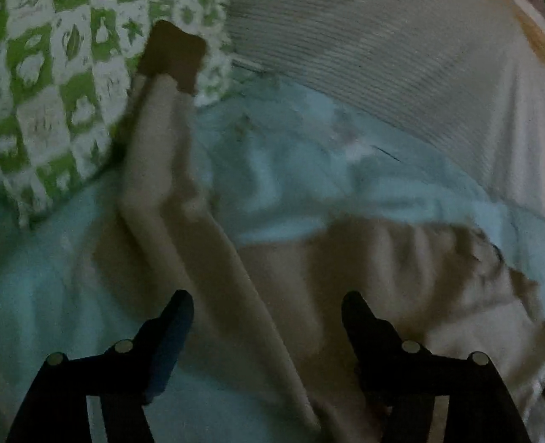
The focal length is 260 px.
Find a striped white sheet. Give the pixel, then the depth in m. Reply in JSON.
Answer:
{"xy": [378, 35], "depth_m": 0.290}

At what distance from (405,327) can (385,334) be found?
153 mm

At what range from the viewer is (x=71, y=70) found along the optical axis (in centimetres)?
12.5

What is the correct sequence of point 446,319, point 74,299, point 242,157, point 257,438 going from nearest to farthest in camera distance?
point 257,438
point 74,299
point 446,319
point 242,157

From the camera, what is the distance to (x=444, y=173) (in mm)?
364

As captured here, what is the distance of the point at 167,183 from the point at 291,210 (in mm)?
117

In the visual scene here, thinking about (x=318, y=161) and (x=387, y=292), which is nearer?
(x=387, y=292)

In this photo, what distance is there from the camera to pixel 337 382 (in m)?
0.157

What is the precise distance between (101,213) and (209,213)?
9.7 cm

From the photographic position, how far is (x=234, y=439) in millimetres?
120

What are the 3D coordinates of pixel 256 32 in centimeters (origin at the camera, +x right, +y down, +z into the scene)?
(-2.3, -28.6, 32.0)

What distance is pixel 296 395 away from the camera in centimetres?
13.8

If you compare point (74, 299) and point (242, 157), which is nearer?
point (74, 299)

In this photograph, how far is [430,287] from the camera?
22.5cm

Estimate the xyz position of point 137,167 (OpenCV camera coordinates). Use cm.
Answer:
(-11.0, -4.5, 19.1)

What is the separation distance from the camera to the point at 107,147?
19.0 centimetres

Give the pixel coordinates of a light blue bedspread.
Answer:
(41, 301)

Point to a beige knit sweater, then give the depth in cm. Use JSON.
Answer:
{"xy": [357, 280], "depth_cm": 20.2}

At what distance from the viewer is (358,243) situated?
0.220m

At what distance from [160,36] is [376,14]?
29.3 centimetres
